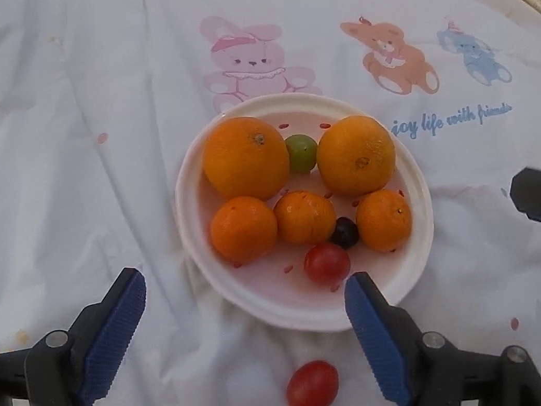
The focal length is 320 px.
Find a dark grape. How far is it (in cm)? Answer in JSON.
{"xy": [345, 233], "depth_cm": 22.0}
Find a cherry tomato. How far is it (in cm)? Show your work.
Location: (326, 263)
Endpoints: (313, 283), (339, 246)
Size in pixels = sqrt((339 - 313)^2 + (283 - 246)^2) = 45 px
True size: about 3.0 cm
Depth = focal length * true size / size in pixels = 320 * 3.0 / 45 = 21.3 cm
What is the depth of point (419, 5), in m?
0.390
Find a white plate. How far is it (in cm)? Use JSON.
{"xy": [416, 273], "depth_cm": 19.8}
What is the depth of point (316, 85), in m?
0.299
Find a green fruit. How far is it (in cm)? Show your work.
Location: (300, 153)
Endpoints: (300, 134), (302, 173)
Size in pixels = sqrt((302 - 300)^2 + (173 - 134)^2) = 39 px
True size: about 3.1 cm
Depth = focal length * true size / size in pixels = 320 * 3.1 / 39 = 25.4 cm
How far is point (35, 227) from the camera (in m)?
0.198
